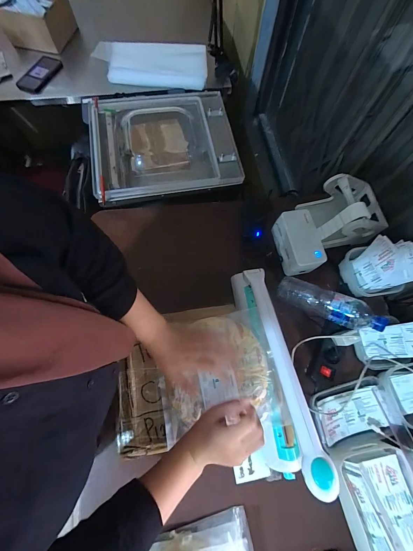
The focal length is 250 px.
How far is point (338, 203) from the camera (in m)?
0.560
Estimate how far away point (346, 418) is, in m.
0.513
